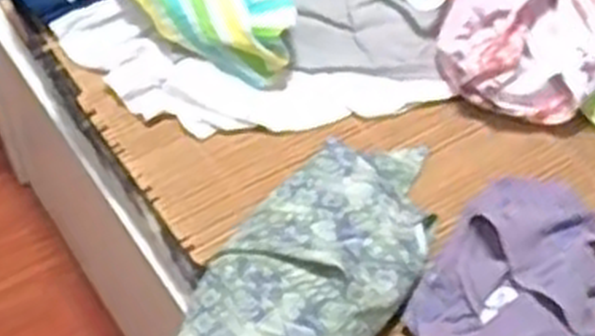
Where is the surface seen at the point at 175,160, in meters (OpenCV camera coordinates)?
(-0.118, -0.008, 0.934)

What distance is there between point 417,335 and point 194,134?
1.013ft

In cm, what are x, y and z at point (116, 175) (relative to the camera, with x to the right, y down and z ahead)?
(-17.8, 0.8, 94.5)

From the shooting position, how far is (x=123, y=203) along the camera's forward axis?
3.096ft

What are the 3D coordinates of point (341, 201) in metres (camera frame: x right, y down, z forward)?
(0.038, 0.029, 0.844)

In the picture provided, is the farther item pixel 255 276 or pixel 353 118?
pixel 353 118

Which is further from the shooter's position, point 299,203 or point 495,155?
point 495,155

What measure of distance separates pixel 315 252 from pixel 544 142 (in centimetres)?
29.2

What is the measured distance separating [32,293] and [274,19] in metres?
0.610

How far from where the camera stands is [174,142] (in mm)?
944

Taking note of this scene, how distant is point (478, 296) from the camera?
80.4cm

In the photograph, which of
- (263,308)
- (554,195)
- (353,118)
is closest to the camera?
(263,308)

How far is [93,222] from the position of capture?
134.3cm

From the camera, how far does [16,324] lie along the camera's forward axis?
1.288 m

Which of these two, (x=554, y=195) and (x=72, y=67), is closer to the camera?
(x=554, y=195)

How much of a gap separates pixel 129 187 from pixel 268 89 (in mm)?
169

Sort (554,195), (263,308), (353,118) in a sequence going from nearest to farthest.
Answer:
(263,308) → (554,195) → (353,118)

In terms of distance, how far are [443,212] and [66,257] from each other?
2.145 feet

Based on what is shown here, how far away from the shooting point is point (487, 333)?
30.52 inches

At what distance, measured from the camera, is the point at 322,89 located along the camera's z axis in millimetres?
968

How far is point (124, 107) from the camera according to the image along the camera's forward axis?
37.71 inches

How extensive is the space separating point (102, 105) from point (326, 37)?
23.7 cm

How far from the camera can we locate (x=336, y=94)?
96.6cm
